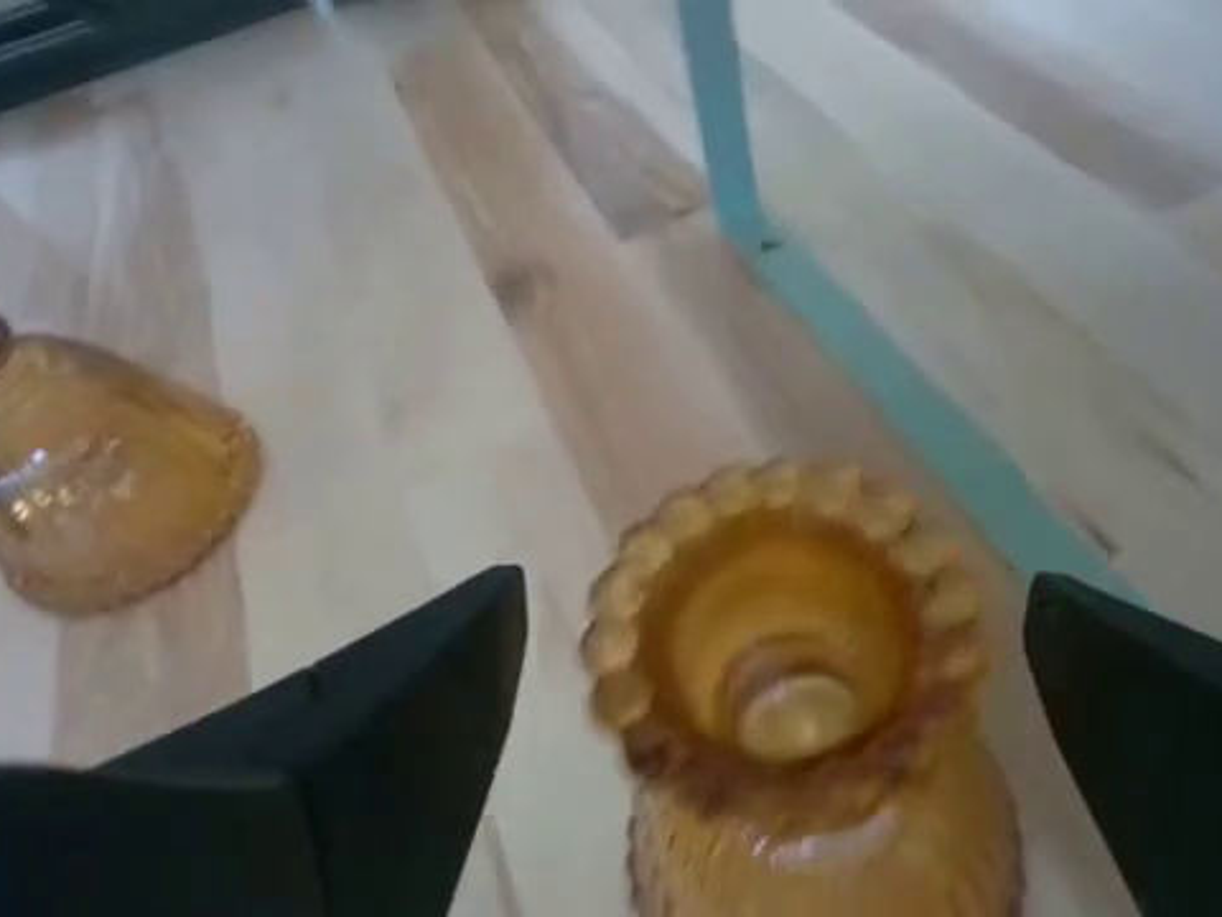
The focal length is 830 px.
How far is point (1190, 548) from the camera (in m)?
0.172
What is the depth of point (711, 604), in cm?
8.5
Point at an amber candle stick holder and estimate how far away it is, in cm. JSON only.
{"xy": [798, 599], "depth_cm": 8.7}
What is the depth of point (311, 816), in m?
0.059
